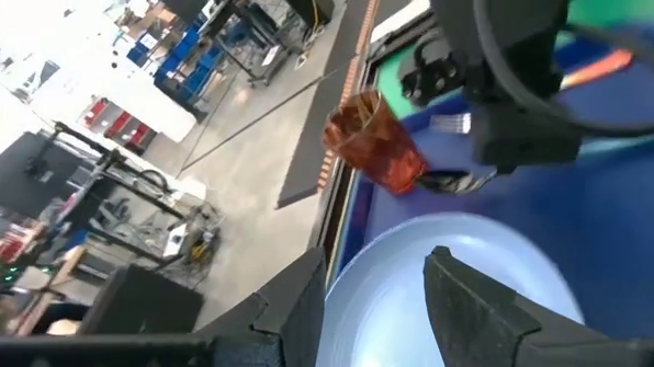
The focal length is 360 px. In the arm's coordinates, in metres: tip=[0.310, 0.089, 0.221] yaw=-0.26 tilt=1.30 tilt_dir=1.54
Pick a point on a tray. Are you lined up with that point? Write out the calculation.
Tray: pixel (598, 208)
Spot straight below the gripper: below the image
Offset right in the image ~ 0.086 m
Offset up in the image ~ 0.140 m
Image right, in the arm's axes = (cos(yaw), sin(yaw)) = (cos(-0.26), sin(-0.26)) = (0.966, -0.257)
Image up, in the arm's axes = (-sin(yaw), cos(yaw)) = (0.257, 0.966)
Move = offset right * image right + offset up * image up = 0.086 * (0.966, -0.257) + 0.140 * (0.257, 0.966) = (0.119, 0.113) m
Goal = tip + move = (0.310, 0.089) + (0.119, 0.113) = (0.429, 0.202) m
Distance to move = sqrt(0.119**2 + 0.113**2) = 0.164 m
Lined up (within 0.02 m)? 0.164 >= 0.02, so no
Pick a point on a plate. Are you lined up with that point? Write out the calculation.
Plate: pixel (379, 357)
Spot straight below the gripper: below the image
Offset right in the image ~ -0.139 m
Offset up in the image ~ 0.092 m
Image right, in the arm's axes = (cos(yaw), sin(yaw)) = (cos(-0.26), sin(-0.26)) = (0.966, -0.257)
Image up, in the arm's axes = (-sin(yaw), cos(yaw)) = (0.257, 0.966)
Move = offset right * image right + offset up * image up = -0.139 * (0.966, -0.257) + 0.092 * (0.257, 0.966) = (-0.111, 0.125) m
Goal = tip + move = (0.310, 0.089) + (-0.111, 0.125) = (0.199, 0.214) m
Distance to move = sqrt((-0.111)**2 + 0.125**2) = 0.167 m
Lined up (within 0.02 m)? 0.167 >= 0.02, so no
